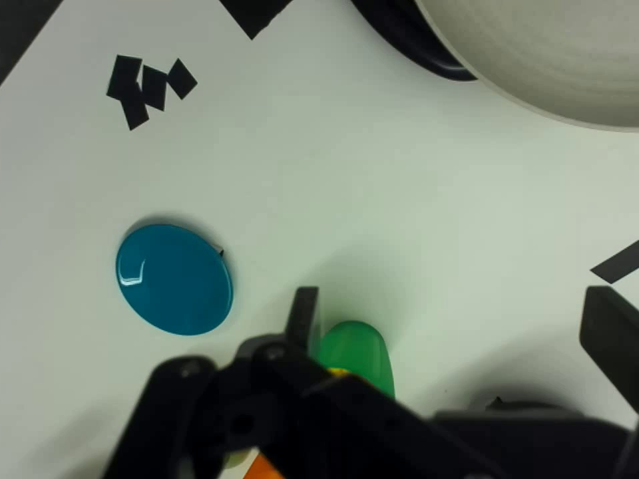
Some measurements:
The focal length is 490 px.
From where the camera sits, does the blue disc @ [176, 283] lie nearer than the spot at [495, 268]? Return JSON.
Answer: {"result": false}
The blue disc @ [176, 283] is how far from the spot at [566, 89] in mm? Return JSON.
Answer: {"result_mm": 305}
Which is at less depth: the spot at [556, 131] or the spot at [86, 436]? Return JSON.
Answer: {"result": "spot at [556, 131]"}
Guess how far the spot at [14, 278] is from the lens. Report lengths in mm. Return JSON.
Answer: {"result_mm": 435}
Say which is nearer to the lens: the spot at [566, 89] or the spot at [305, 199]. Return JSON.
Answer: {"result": "spot at [566, 89]"}
